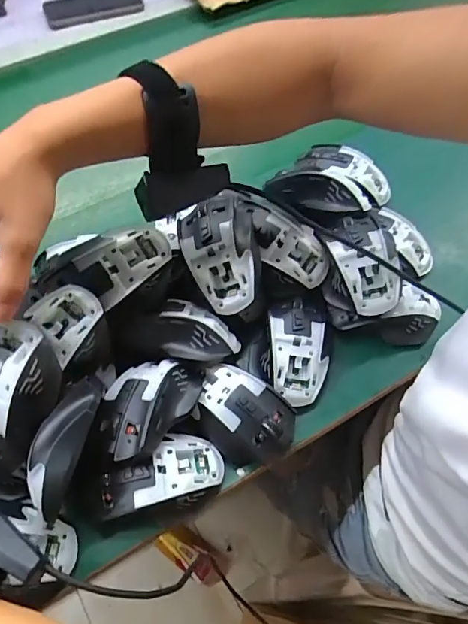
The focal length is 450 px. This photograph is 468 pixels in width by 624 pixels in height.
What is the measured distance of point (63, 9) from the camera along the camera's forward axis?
79.6 cm

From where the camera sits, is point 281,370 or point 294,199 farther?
point 294,199

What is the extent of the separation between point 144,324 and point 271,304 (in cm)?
14.1

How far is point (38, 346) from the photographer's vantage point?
0.318m

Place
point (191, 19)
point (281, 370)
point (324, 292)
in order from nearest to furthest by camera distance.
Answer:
point (281, 370), point (324, 292), point (191, 19)

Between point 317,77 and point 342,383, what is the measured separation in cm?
26.1

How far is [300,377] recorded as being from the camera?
0.422 metres

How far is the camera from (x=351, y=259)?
44.0 centimetres

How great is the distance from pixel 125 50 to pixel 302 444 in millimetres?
710

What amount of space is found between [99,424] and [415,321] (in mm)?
319

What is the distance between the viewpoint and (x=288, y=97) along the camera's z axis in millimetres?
349

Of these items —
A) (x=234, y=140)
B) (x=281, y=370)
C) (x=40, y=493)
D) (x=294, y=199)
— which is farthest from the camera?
(x=294, y=199)

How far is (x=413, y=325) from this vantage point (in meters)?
0.463

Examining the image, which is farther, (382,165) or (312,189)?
(382,165)

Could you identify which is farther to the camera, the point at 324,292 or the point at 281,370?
the point at 324,292

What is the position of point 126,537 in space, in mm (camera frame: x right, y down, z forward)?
(-89, 186, 350)

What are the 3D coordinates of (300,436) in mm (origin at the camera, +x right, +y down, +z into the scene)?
(61, 117, 414)

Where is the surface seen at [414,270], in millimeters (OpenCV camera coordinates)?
(192, -43, 503)

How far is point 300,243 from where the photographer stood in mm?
457

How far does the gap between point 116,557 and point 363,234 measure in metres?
0.366

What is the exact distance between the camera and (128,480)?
342mm

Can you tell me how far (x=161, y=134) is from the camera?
1.052ft

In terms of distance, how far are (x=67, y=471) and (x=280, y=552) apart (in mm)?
796
